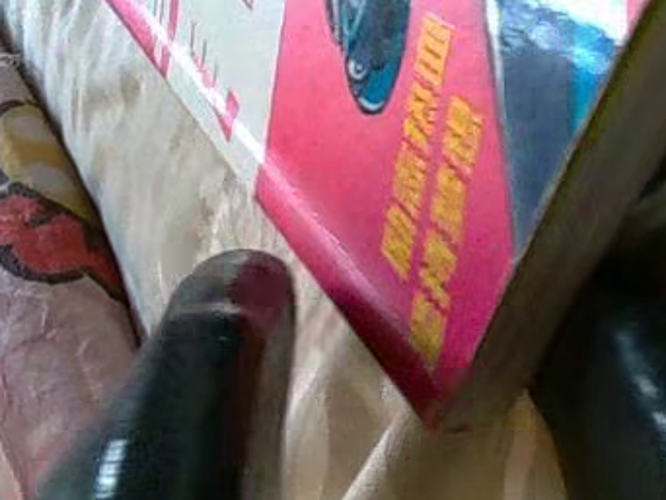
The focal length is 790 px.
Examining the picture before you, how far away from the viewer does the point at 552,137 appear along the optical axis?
2.76 inches

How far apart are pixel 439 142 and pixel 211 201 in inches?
4.89

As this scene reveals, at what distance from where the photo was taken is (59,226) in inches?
10.59

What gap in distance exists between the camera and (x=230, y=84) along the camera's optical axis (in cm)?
12.7

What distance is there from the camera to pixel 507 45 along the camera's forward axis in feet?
0.246

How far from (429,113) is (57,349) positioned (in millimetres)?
181

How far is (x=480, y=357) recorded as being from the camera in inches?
3.16

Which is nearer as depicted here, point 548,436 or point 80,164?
point 548,436

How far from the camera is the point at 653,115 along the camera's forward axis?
0.232 feet

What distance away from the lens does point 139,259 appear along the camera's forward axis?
0.249m

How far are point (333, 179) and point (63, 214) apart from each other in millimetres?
194

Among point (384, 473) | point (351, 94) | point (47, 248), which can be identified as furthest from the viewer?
point (47, 248)

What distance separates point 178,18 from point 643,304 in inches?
3.93

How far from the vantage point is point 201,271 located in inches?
3.78

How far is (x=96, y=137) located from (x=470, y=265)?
21.8 cm

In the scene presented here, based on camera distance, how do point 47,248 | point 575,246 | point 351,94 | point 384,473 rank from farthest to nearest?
point 47,248 > point 384,473 > point 351,94 > point 575,246

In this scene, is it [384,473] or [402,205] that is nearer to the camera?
[402,205]

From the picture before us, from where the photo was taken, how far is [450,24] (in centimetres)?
8.2

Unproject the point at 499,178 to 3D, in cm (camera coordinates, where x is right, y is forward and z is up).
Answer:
(1.6, 7.5, 0.7)

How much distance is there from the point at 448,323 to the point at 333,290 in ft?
0.078

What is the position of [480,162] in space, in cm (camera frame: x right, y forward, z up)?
(1.5, 7.7, 0.9)

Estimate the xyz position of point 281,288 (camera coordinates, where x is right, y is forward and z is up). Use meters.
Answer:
(-0.006, 0.092, -0.005)

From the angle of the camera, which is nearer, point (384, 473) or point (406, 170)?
point (406, 170)
